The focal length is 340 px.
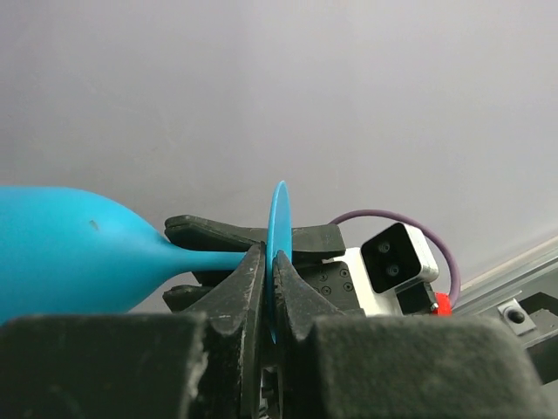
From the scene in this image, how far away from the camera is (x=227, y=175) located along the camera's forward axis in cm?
56.5

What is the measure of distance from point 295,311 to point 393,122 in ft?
1.634

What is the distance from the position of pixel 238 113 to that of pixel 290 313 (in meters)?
0.478

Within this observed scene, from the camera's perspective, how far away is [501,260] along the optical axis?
62.9 centimetres

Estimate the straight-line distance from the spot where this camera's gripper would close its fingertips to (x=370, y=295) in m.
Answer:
0.120

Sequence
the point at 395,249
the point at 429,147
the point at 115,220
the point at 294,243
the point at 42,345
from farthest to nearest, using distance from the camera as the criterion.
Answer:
the point at 429,147 → the point at 395,249 → the point at 294,243 → the point at 115,220 → the point at 42,345

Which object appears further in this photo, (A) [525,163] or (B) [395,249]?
(A) [525,163]

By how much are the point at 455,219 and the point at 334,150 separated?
254 millimetres

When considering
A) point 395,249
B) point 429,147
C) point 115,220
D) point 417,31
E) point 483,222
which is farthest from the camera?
point 483,222

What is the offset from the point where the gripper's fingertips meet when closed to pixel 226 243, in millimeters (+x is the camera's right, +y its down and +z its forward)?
(-23, -2, 34)

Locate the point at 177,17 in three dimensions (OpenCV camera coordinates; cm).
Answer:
(-13.3, -27.0, 47.2)

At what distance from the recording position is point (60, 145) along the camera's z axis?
1.839 ft

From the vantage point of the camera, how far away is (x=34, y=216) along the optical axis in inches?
5.63

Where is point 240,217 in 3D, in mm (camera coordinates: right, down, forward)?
(-57, 10, 598)

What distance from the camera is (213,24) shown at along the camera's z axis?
470 mm

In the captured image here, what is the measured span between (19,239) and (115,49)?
0.455 metres

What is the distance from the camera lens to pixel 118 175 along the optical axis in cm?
57.7

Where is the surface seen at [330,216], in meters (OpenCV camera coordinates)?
(0.099, 0.009, 0.590)

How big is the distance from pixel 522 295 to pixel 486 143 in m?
0.312

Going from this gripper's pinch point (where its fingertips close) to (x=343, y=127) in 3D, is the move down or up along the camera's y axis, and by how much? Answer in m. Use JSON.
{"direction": "up", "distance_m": 0.147}

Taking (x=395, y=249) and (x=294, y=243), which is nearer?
(x=294, y=243)

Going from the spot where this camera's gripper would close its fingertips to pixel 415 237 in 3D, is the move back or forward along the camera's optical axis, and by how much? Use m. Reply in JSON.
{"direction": "forward", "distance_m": 0.085}

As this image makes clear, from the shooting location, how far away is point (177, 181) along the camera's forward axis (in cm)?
57.5

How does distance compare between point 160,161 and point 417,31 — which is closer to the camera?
point 417,31

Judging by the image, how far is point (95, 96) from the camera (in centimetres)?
52.5

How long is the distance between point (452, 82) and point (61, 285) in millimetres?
538

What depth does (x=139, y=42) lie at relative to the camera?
489 millimetres
